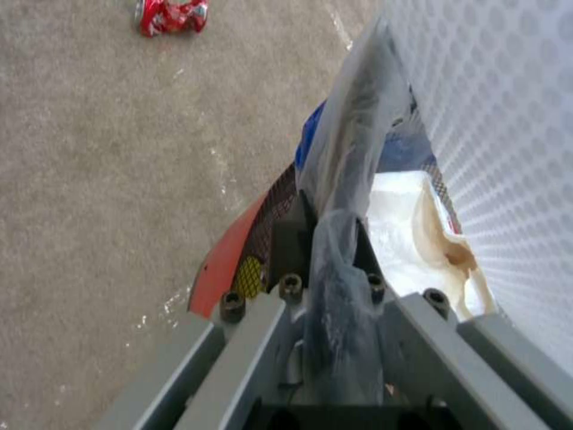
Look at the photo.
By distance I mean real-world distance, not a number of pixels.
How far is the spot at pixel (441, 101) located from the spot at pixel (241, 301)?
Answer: About 9.4 cm
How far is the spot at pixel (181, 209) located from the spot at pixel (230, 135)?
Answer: About 14.9 cm
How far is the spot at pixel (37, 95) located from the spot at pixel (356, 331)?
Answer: About 50.0 cm
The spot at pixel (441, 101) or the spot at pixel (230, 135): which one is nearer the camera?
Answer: The spot at pixel (441, 101)
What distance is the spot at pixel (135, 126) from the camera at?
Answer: About 45.9 cm
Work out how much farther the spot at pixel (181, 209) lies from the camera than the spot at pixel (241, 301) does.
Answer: About 36.1 cm
